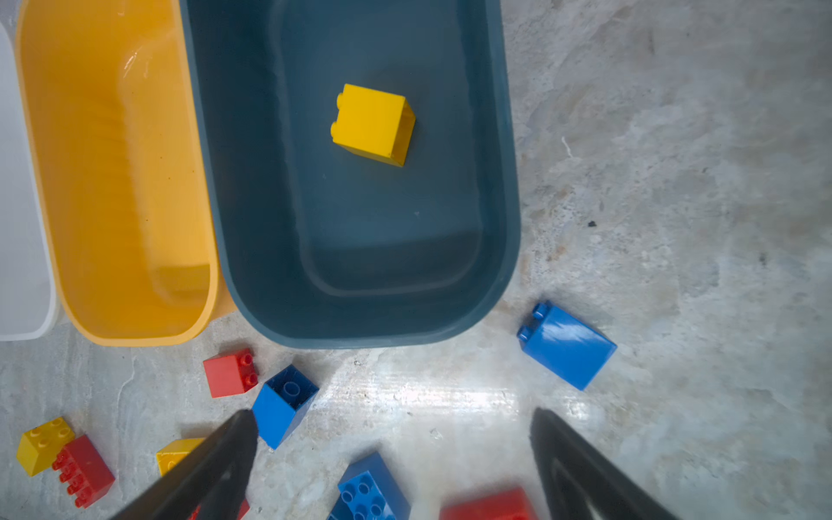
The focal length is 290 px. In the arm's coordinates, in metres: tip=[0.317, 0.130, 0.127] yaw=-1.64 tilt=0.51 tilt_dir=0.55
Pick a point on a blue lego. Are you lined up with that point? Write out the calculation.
Blue lego: pixel (567, 347)
Spot straight below the gripper: (443, 327)
Error right in the image ≈ 0.073 m
Error up in the image ≈ -0.002 m
Image right, in the arm's axes = (cos(yaw), sin(yaw)) = (cos(-1.64), sin(-1.64)) = (-0.069, -0.998)
Image up, in the arm's axes = (-sin(yaw), cos(yaw)) = (0.998, -0.069)
Move = error right · image right + error up · image up = 0.073 · (-0.069, -0.998) + (-0.002) · (0.998, -0.069) = (-0.007, -0.073) m
Goal = tip + move = (0.317, 0.130) + (-0.007, -0.073) = (0.310, 0.057) m
Distance to move = √((-0.007)² + (-0.073)²) = 0.073 m
Lined up (within 0.02 m)? 0.073 ≥ 0.02, so no
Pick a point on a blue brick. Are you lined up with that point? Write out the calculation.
Blue brick: pixel (374, 499)
Spot straight below the gripper: (443, 327)
Error right in the image ≈ -0.047 m
Error up in the image ≈ -0.119 m
Image right, in the arm's axes = (cos(yaw), sin(yaw)) = (cos(-1.64), sin(-1.64)) = (-0.069, -0.998)
Image up, in the arm's axes = (-sin(yaw), cos(yaw)) = (0.998, -0.069)
Move = error right · image right + error up · image up = -0.047 · (-0.069, -0.998) + (-0.119) · (0.998, -0.069) = (-0.116, 0.055) m
Goal = tip + move = (0.317, 0.130) + (-0.116, 0.055) = (0.201, 0.185) m
Distance to move = √((-0.116)² + 0.055²) = 0.128 m
Lined up (within 0.02 m)? 0.128 ≥ 0.02, so no
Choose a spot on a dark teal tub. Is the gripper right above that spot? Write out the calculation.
Dark teal tub: pixel (368, 253)
Spot straight below the gripper: (443, 327)
Error right in the image ≈ -0.053 m
Error up in the image ≈ 0.047 m
Image right, in the arm's axes = (cos(yaw), sin(yaw)) = (cos(-1.64), sin(-1.64)) = (-0.069, -0.998)
Image up, in the arm's axes = (-sin(yaw), cos(yaw)) = (0.998, -0.069)
Move = error right · image right + error up · image up = -0.053 · (-0.069, -0.998) + 0.047 · (0.998, -0.069) = (0.051, 0.050) m
Goal = tip + move = (0.317, 0.130) + (0.051, 0.050) = (0.368, 0.180) m
Distance to move = √(0.051² + 0.050²) = 0.071 m
Lined up (within 0.02 m)? 0.071 ≥ 0.02, so no
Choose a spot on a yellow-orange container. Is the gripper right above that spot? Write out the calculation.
Yellow-orange container: pixel (102, 58)
Spot straight below the gripper: (443, 327)
Error right in the image ≈ -0.284 m
Error up in the image ≈ 0.203 m
Image right, in the arm's axes = (cos(yaw), sin(yaw)) = (cos(-1.64), sin(-1.64)) = (-0.069, -0.998)
Image up, in the arm's axes = (-sin(yaw), cos(yaw)) = (0.998, -0.069)
Move = error right · image right + error up · image up = -0.284 · (-0.069, -0.998) + 0.203 · (0.998, -0.069) = (0.222, 0.269) m
Goal = tip + move = (0.317, 0.130) + (0.222, 0.269) = (0.539, 0.399) m
Distance to move = √(0.222² + 0.269²) = 0.349 m
Lined up (within 0.02 m)? 0.349 ≥ 0.02, so no
